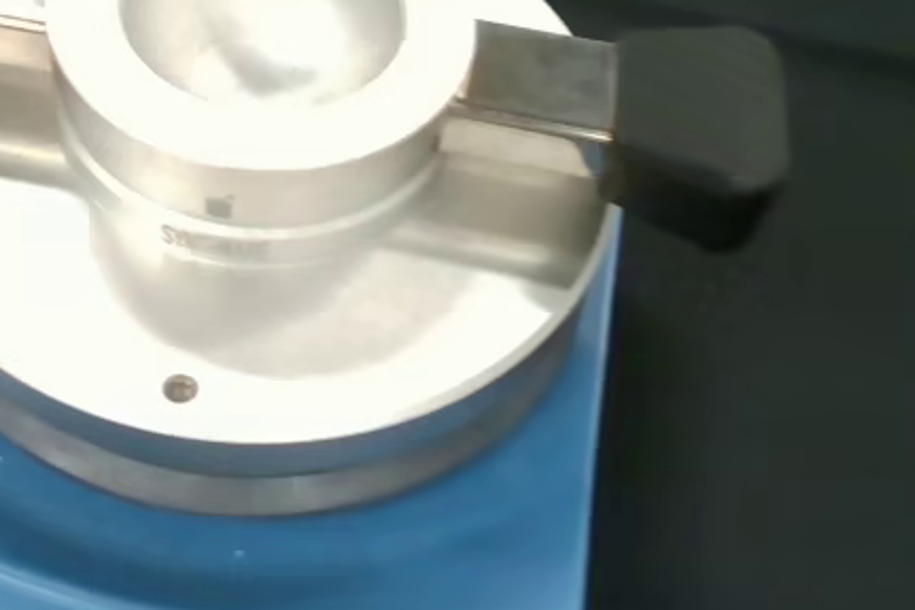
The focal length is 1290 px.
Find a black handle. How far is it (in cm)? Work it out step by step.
Location: (697, 162)
Endpoints: (615, 127), (788, 145)
Size in the image = sqrt((788 - 615)^2 + (145 - 127)^2) = 174 px
True size: about 3.0 cm
Depth = focal length * true size / size in the image = 1290 * 3.0 / 174 = 22.2 cm
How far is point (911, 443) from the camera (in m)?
0.33
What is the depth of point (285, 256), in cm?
23.0
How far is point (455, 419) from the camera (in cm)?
22.7
